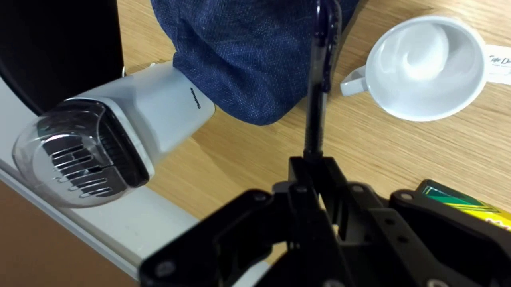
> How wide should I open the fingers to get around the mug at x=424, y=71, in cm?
Something like 9.4 centimeters.
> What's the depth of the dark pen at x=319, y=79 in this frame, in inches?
Roughly 5.8 inches from the viewpoint.
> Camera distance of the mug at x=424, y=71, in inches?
Close to 12.3 inches.
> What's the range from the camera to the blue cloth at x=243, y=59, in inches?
I'd say 15.2 inches.
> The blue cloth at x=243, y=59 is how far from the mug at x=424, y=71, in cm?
roughly 21.3 centimeters
